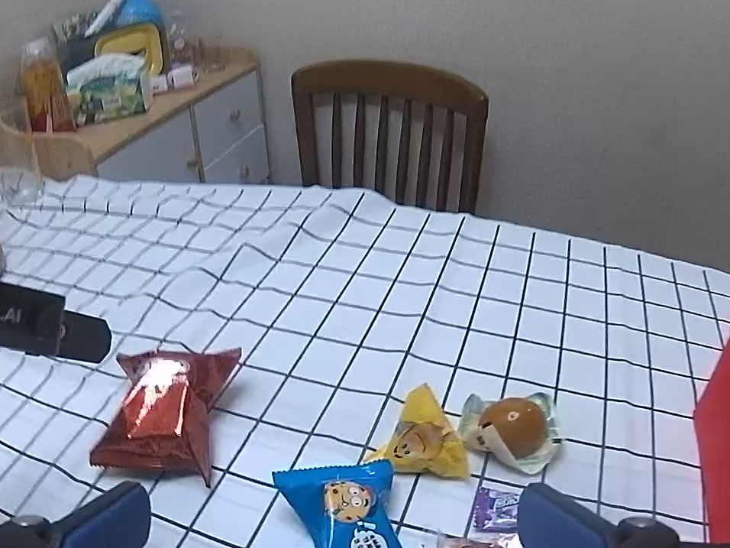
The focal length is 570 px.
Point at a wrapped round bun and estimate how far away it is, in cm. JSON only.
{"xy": [513, 431], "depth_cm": 32.6}
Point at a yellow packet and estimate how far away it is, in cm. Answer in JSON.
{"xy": [424, 441], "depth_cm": 32.1}
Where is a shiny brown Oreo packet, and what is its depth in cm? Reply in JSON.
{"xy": [170, 412], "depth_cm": 32.3}
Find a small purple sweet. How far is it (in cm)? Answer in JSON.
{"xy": [495, 507], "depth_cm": 30.6}
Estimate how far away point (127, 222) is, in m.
0.60
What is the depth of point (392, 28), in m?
1.01
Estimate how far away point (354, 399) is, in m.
0.39
